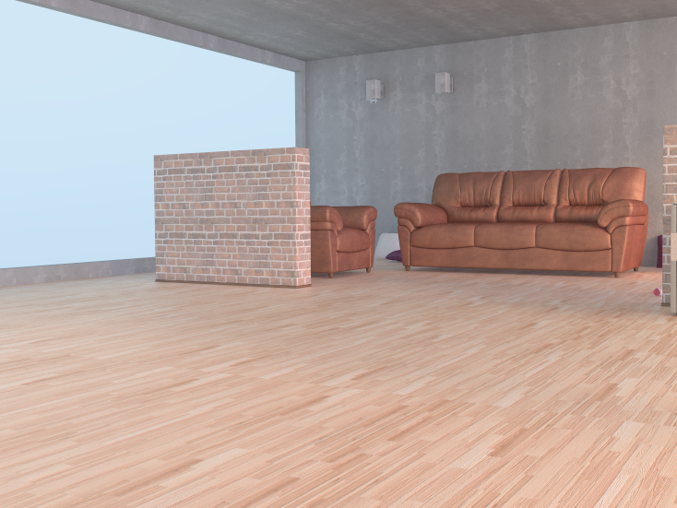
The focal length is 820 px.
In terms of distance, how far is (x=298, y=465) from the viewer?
1.86 meters

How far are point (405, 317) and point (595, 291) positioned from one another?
76.0 inches

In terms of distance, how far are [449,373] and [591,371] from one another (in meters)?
0.51

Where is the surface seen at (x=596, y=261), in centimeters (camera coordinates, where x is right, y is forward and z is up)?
(216, 690, -6)

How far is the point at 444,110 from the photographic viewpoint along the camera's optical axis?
937cm

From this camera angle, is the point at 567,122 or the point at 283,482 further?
the point at 567,122

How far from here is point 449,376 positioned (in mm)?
2841

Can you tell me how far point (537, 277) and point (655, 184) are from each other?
7.34ft

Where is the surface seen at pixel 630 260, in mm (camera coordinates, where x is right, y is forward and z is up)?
(2500, 7050, -55)

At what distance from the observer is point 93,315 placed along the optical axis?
459 centimetres

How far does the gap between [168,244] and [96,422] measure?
460 cm

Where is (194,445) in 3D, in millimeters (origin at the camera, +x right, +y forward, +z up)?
(-356, 2019, -473)

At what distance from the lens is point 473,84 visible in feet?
30.1

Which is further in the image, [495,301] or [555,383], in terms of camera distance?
[495,301]

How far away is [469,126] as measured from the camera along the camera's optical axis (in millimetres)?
9235

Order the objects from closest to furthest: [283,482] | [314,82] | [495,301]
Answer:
1. [283,482]
2. [495,301]
3. [314,82]

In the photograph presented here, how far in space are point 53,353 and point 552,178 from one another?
5612 mm

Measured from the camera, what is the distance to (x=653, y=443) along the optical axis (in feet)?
6.64

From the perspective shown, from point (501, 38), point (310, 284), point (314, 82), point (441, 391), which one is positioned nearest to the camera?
point (441, 391)

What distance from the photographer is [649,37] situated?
324 inches

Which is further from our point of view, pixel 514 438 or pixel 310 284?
pixel 310 284

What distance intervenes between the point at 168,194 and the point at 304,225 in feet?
4.23

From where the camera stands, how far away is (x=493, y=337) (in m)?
3.69
